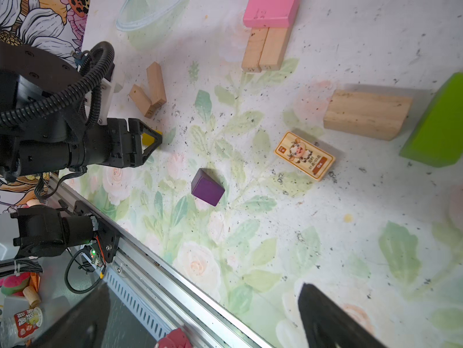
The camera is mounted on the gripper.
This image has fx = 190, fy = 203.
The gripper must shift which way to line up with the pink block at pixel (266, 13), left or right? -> Right.
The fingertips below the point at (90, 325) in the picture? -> No.
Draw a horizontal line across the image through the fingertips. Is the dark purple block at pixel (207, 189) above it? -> Yes.
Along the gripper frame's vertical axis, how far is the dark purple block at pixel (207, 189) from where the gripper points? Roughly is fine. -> 5cm down.
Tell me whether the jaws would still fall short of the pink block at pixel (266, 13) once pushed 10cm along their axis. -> Yes.
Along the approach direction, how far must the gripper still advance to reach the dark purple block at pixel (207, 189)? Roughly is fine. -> Roughly 19cm.
